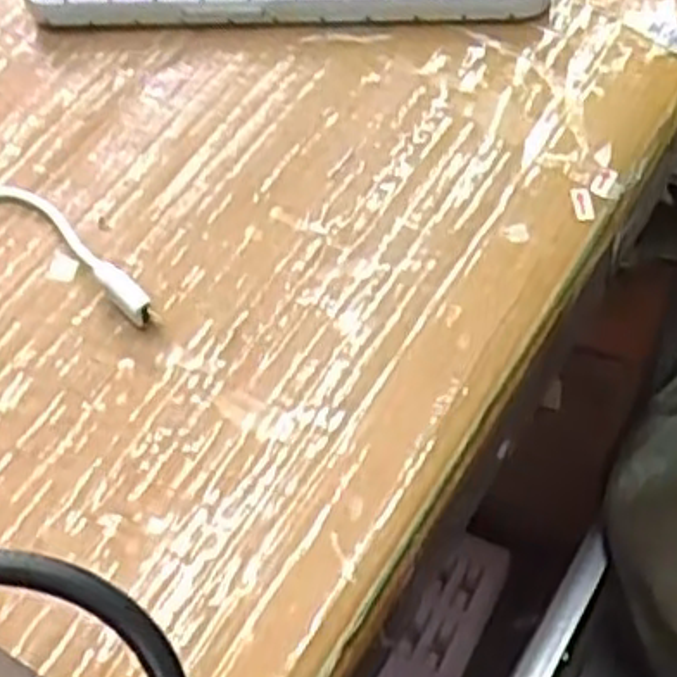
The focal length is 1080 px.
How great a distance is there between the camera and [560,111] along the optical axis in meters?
0.307

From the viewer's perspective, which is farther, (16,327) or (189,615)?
(16,327)

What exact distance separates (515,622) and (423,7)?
83.5 centimetres

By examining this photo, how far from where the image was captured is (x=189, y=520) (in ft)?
0.822

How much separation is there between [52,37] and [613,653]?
869 millimetres

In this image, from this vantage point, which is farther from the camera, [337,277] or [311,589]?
[337,277]

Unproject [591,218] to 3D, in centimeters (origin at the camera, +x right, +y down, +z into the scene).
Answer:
(6.9, -3.2, 28.7)

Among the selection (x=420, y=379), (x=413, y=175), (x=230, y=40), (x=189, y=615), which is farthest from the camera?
(x=230, y=40)

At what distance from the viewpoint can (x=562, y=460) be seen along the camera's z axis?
952 millimetres

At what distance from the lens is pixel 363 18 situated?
32.9 centimetres

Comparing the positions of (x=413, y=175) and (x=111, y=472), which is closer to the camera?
(x=111, y=472)

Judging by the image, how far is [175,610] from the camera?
0.240m

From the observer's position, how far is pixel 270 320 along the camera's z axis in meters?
0.277

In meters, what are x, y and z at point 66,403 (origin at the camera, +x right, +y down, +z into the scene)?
(-0.067, 0.016, 0.270)

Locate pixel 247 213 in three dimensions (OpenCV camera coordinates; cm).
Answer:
(-2.5, -3.4, 29.6)

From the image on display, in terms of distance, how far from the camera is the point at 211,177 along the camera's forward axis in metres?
0.305

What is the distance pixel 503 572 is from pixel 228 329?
0.794 meters

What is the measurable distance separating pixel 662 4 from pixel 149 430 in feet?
0.662

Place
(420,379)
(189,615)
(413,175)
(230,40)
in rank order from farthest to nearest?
1. (230,40)
2. (413,175)
3. (420,379)
4. (189,615)

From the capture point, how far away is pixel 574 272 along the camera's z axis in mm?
281

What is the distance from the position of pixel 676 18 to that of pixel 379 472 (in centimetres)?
17.3

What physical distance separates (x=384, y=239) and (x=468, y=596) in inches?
30.65

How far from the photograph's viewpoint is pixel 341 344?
0.269m
